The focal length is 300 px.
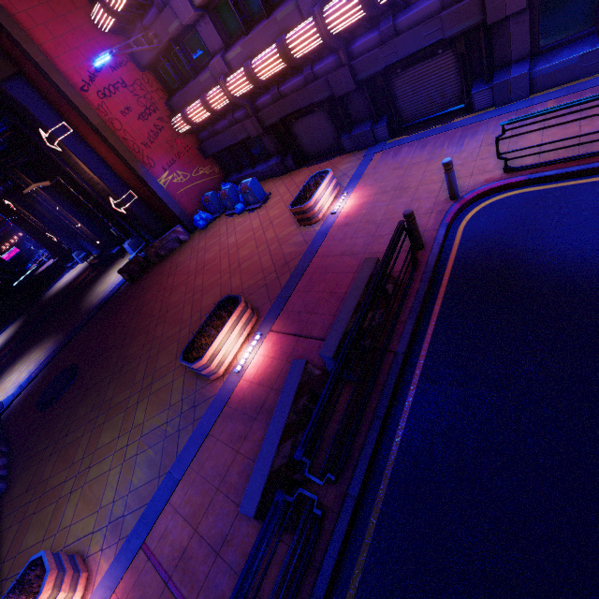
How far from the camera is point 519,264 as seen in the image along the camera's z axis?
229 inches

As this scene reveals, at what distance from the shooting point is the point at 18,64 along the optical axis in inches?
499

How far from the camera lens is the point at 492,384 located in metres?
4.70

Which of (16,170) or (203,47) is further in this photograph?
(16,170)

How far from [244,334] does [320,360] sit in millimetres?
2600

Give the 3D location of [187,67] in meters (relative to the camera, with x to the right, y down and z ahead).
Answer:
(-5.12, -10.60, 13.70)

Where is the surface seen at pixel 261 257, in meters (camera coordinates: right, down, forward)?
(-1.38, -1.52, 10.92)

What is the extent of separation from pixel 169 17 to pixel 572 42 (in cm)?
1401

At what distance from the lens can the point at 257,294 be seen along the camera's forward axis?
9.45m

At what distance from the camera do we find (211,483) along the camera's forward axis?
5.83 m

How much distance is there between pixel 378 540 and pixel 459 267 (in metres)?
5.23

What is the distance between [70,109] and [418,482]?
18.8 m

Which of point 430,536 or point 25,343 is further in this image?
point 25,343

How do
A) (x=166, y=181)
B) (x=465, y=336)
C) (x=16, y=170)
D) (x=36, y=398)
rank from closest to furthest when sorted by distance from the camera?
(x=465, y=336) < (x=36, y=398) < (x=166, y=181) < (x=16, y=170)

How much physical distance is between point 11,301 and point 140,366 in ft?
125

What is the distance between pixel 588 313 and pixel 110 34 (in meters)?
20.2

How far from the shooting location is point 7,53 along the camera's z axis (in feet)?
40.9

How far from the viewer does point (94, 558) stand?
6062 mm

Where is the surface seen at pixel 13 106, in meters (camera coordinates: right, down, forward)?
(-13.31, -8.99, 13.94)

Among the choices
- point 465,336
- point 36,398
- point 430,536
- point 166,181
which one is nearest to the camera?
point 430,536

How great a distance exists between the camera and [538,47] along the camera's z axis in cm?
864

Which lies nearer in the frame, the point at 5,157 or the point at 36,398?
the point at 36,398

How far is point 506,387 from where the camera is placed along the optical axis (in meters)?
4.58
